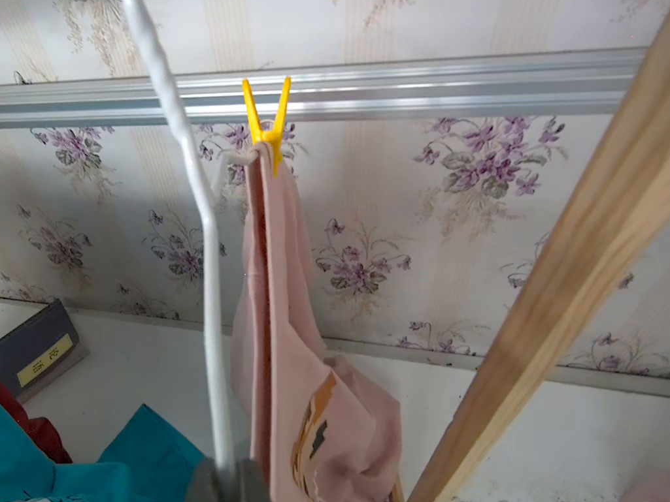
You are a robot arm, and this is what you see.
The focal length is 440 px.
Measure how far the surface at (192, 310) and the surface at (564, 121) are from each other. Measure in meters. Just the number.
=> 0.518
Tell me the distance from the viewpoint to the surface at (572, 198). Measure in meters. Just the number.
=> 0.184
quick check: the surface at (192, 310) or the surface at (348, 87) closer to cam?
=> surface at (348, 87)
Using depth, how far is the surface at (496, 290) from the surface at (572, 198), in meters? Just the number.
=> 0.436
At what distance from the camera does the surface at (564, 121) appear, in meters? Just the number.
=> 0.440
Tell me how far into the scene the surface at (496, 290) sits, measured from the camera. Measure in meters. Just the number.
=> 0.603
closer one? the surface at (112, 299) / the surface at (45, 68)
=> surface at (45, 68)
I want to know how far the surface at (112, 299) is from the surface at (45, 68). Measure in meters. Just the number.
=> 0.389
